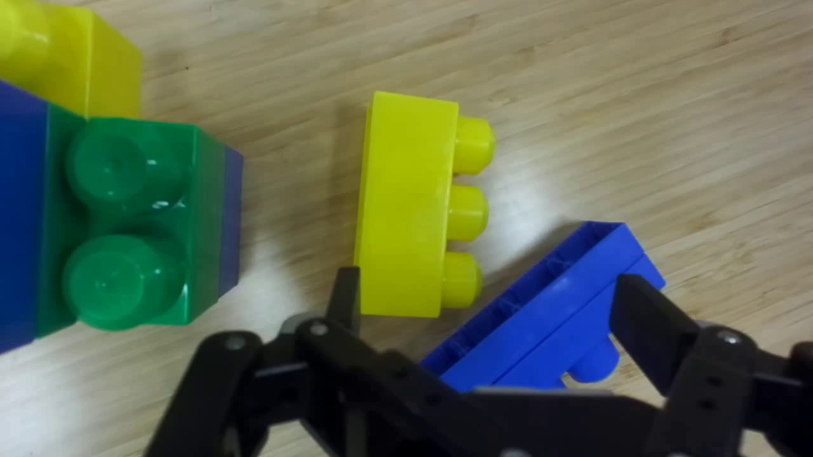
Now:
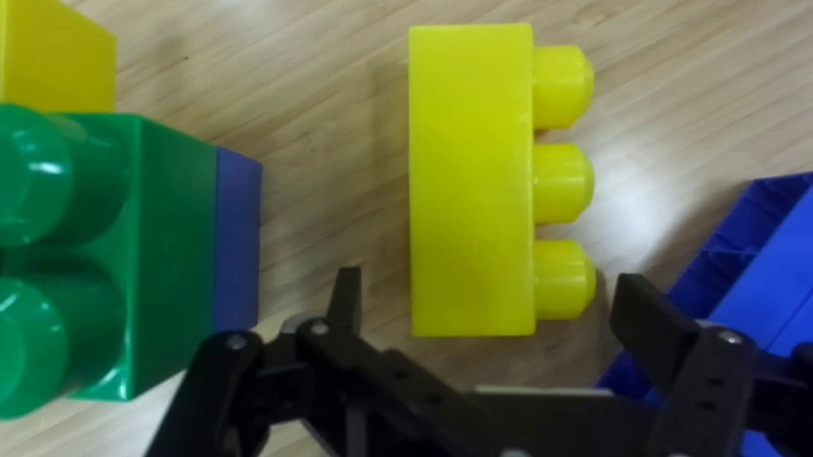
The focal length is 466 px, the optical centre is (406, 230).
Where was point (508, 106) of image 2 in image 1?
[440, 158]
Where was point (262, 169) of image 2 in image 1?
[244, 168]
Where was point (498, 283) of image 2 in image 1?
[417, 278]
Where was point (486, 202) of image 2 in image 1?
[416, 221]
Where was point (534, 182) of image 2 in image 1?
[449, 212]
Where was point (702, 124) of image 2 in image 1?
[561, 185]
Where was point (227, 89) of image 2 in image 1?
[220, 100]
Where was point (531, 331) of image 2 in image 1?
[437, 315]
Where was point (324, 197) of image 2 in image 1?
[289, 198]
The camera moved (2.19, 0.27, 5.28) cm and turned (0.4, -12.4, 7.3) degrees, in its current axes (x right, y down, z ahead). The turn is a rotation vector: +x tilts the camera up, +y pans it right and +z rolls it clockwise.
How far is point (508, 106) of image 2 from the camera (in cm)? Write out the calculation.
In image 1: (440, 158)
Lens distortion: small
With the camera's turn undone = (440, 158) rotated by (-0.4, 12.4, -7.3) degrees = (535, 148)
Disparity in y = 148 − 106 = 42 px
Pixels from centre = 148 − 230 = -82 px
Depth = (focal length × move down − pixels from centre × move ahead) ÷ disparity = (466 × 0.27 − (-82) × 5.28) ÷ 42 = (125.82 − (-432.96)) ÷ 42 = 558.78 ÷ 42 = 13.3 cm
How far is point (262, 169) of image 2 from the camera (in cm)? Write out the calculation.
In image 1: (244, 168)
Lens distortion: small
With the camera's turn undone = (244, 168) rotated by (-0.4, 12.4, -7.3) degrees = (345, 188)
Disparity in x = 345 − 262 = 83 px
Pixels from centre = 345 − 406 = -61 px
Depth = (focal length × move right − pixels from centre × move ahead) ÷ disparity = (466 × 2.19 − (-61) × 5.28) ÷ 83 = (1020.54 − (-322.08)) ÷ 83 = 1342.62 ÷ 83 = 16.2 cm
